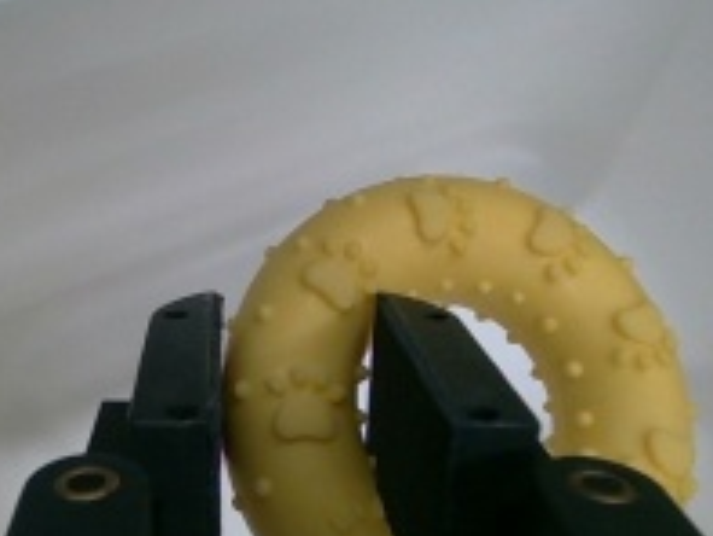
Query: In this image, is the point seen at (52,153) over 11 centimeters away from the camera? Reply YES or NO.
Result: YES
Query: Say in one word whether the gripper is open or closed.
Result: Open
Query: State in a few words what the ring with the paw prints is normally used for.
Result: As a pet chew toy
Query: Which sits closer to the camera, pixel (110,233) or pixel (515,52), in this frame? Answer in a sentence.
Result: Comparing pixel (110,233) and pixel (515,52), the smaller distance from the camera belongs to pixel (110,233).
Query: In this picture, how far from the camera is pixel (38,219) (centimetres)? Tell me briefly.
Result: The picture puts pixel (38,219) at a depth of 19.8 centimeters.
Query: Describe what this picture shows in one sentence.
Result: A yellow ring with raised paw prints and small bumps sits between the dark jaws of a gripper, against a plain whitish background.
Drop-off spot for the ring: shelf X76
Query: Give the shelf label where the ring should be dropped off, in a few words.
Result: Shelf X76
